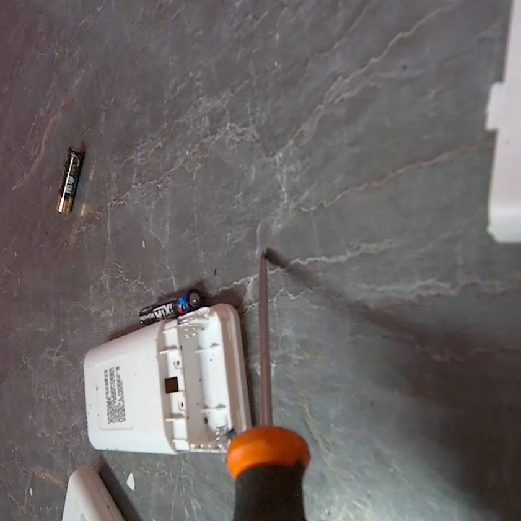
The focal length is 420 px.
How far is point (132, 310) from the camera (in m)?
0.233
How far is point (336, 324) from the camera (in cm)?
13.3
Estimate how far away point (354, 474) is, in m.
0.127
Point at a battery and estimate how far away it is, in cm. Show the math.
Position in the image: (73, 165)
Edge pixels: (64, 213), (76, 150)
Size in pixels = √((76 - 64)² + (213 - 150)²) = 64 px
Physical size ≈ 4.3 cm
Distance = focal length × physical size / size in pixels = 420 × 4.3 / 64 = 28.2 cm
